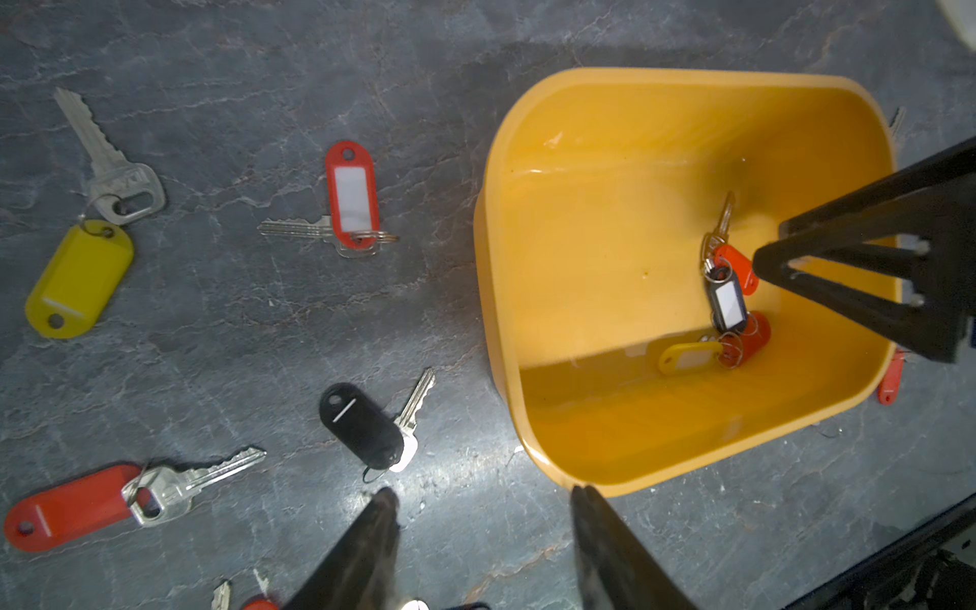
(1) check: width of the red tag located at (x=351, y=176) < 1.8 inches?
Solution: Yes.
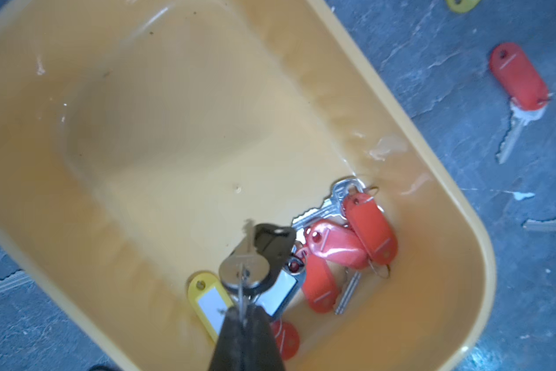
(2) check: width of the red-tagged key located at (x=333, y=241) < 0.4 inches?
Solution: No.
